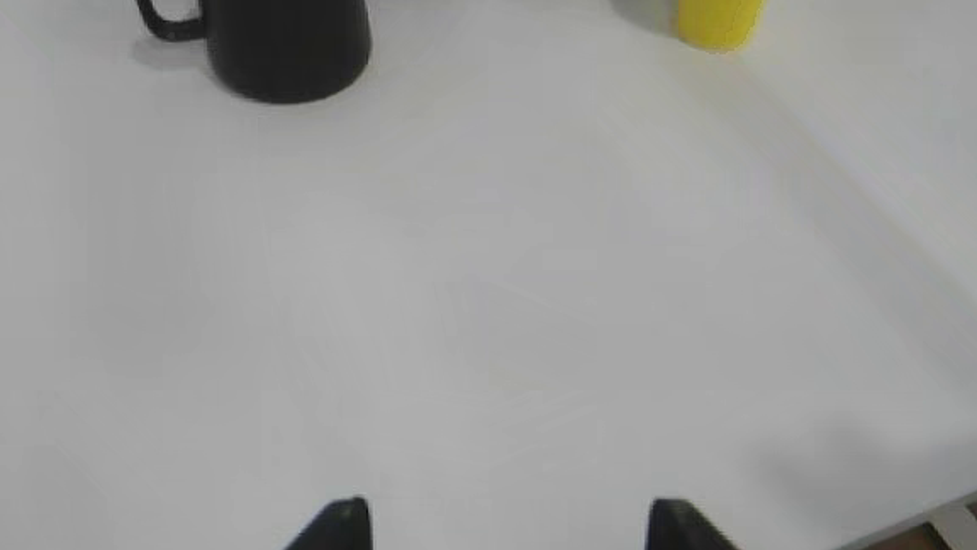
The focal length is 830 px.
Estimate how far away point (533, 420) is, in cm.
33.1
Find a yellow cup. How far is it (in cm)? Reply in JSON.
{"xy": [726, 0], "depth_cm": 46.0}
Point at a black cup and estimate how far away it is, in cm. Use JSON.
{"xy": [287, 26], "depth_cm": 42.4}
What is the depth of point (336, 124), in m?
0.445
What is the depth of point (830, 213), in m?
0.406
